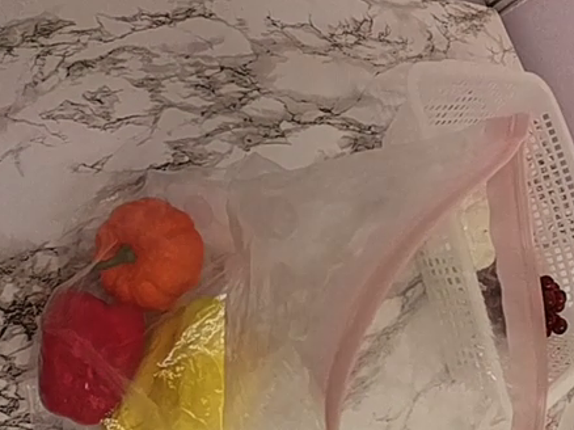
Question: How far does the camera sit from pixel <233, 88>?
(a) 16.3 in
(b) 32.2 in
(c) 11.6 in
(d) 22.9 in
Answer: (a) 16.3 in

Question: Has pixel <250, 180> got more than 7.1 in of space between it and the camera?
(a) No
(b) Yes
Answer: (b) Yes

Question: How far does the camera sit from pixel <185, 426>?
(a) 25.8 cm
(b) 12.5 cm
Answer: (a) 25.8 cm

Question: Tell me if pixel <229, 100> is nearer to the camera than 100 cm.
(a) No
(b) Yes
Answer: (b) Yes

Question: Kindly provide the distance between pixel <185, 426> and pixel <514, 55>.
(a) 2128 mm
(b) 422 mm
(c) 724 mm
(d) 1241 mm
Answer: (c) 724 mm

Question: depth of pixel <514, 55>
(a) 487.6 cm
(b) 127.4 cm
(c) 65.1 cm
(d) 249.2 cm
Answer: (c) 65.1 cm

